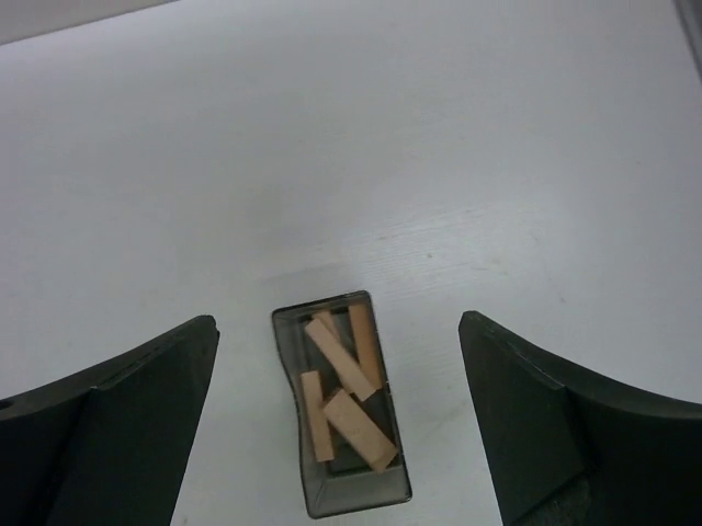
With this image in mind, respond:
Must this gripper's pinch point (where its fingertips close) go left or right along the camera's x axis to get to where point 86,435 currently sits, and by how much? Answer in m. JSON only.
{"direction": "left", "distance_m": 0.042}

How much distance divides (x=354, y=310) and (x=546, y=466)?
0.985ft

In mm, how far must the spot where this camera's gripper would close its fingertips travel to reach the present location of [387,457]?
253

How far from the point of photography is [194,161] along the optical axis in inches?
16.66

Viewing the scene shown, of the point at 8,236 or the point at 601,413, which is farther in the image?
the point at 8,236

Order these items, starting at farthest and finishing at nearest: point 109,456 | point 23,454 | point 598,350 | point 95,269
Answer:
1. point 95,269
2. point 598,350
3. point 109,456
4. point 23,454

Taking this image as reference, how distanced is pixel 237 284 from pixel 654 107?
1.381ft

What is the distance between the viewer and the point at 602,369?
37.5cm

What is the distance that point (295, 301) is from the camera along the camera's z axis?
401 mm

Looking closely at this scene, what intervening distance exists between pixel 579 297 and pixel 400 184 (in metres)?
0.190

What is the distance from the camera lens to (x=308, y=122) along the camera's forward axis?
16.50 inches

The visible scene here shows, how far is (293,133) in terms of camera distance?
1.375 ft

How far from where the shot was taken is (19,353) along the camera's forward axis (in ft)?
1.360

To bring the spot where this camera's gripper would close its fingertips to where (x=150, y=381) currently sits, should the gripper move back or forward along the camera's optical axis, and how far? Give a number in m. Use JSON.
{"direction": "back", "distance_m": 0.048}

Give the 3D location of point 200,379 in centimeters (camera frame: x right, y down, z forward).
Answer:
(-4.7, 3.5, 13.2)

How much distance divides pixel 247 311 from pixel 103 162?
21.2 cm

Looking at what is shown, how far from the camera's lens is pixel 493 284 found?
39.0cm

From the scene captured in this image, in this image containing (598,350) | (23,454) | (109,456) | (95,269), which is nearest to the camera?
(23,454)

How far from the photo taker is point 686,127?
1.290 ft

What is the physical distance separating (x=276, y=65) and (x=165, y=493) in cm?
41.1

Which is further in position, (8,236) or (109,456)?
(8,236)

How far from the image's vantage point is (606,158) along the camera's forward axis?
395 mm

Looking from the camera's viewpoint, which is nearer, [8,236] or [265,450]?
[265,450]

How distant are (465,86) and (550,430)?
39.4 cm

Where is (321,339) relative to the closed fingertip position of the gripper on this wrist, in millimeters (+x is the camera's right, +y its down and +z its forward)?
(-21, 42, 213)

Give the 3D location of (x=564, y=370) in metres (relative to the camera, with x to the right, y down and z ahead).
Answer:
(0.045, 0.022, 0.091)

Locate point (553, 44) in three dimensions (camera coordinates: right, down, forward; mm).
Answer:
(192, -212, 410)
